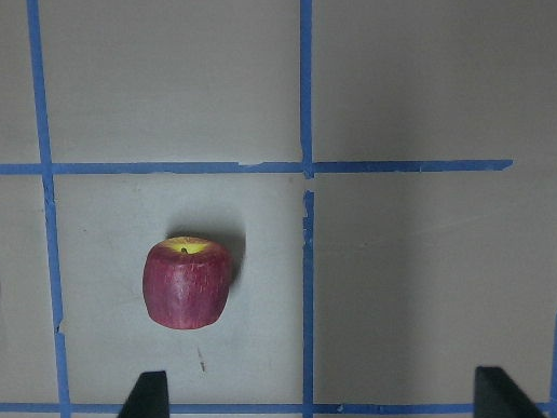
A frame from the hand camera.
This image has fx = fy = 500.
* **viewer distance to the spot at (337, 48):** 0.437 meters
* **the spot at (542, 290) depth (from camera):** 0.472 meters
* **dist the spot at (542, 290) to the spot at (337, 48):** 0.295 meters
